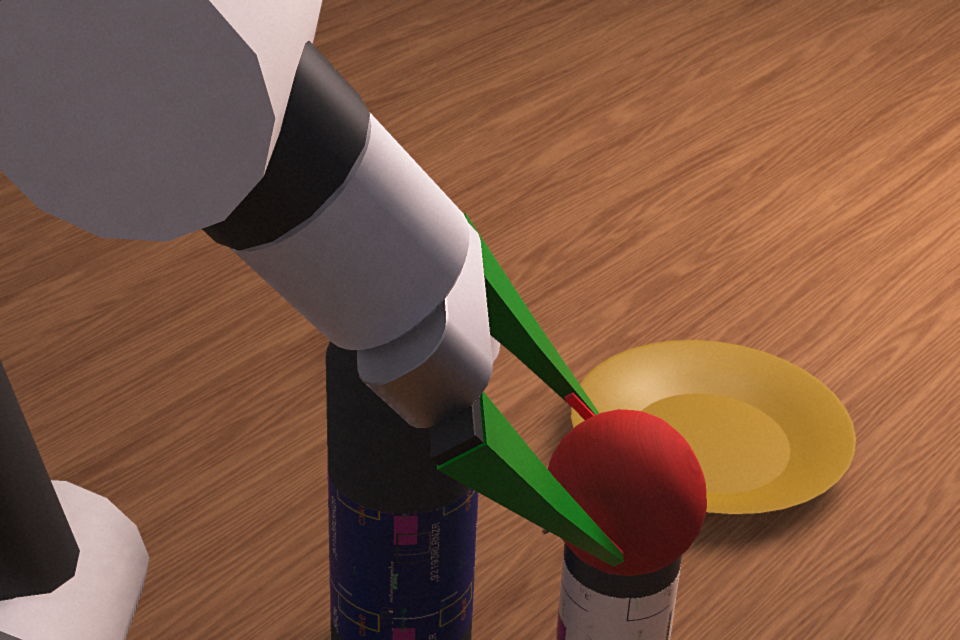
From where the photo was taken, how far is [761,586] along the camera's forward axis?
3.614ft

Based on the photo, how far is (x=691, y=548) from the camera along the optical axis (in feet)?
3.709

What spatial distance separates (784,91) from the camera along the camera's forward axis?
173.4 cm

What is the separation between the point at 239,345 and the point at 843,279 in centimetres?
52.5

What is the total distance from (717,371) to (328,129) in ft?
2.497

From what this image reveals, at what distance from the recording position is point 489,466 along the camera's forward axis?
62.6cm

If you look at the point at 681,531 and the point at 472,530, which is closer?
the point at 681,531

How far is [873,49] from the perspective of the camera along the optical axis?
1.832 metres

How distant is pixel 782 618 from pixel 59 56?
71.2 cm

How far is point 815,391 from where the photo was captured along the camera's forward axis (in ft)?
4.113

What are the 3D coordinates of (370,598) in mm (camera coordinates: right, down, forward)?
(-64, 162, 954)

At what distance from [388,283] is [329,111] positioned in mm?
70

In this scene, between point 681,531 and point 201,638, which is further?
point 201,638

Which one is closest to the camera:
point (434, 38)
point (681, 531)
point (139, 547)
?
point (681, 531)

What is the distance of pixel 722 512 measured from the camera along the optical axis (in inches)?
44.38

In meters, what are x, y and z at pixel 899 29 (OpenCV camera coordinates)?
(0.482, -0.333, 1.880)

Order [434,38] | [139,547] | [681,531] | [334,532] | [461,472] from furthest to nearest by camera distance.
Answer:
[434,38] > [334,532] > [139,547] > [681,531] > [461,472]

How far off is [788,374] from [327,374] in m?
0.494

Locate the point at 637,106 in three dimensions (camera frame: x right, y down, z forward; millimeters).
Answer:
(163, -221, 1692)

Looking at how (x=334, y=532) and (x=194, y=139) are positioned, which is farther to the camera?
(x=334, y=532)

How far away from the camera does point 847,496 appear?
1.183 metres

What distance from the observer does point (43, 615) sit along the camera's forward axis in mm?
761

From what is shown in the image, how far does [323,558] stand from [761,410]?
367 mm
